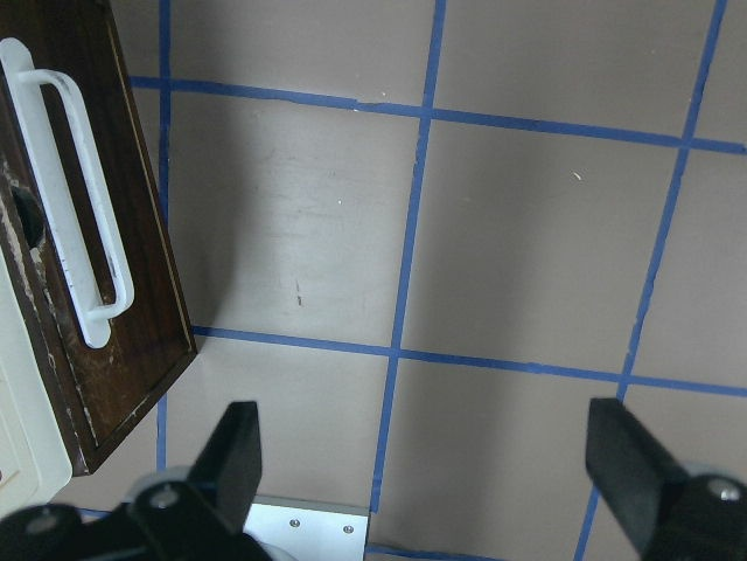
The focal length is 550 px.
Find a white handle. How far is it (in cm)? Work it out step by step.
Pixel: (25, 81)
Edges: (38, 70), (111, 318)
Size in the image = sqrt((111 - 38)^2 + (318 - 70)^2) = 259 px
Physical size ≈ 16.3 cm
Depth = focal length * physical size / size in the image = 550 * 16.3 / 259 = 34.6 cm
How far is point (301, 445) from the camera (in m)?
0.585
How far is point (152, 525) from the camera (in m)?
0.093
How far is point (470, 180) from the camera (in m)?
0.508
